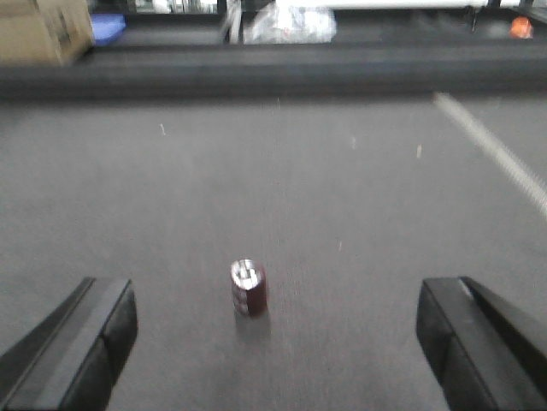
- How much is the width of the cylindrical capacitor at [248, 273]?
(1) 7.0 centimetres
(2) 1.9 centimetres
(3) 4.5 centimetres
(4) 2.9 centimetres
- (4) 2.9 centimetres
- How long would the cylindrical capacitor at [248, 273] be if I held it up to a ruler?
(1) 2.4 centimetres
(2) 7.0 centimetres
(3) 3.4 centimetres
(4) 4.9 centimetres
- (4) 4.9 centimetres
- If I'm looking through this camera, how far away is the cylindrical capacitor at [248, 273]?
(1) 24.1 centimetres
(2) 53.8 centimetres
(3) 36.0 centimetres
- (3) 36.0 centimetres
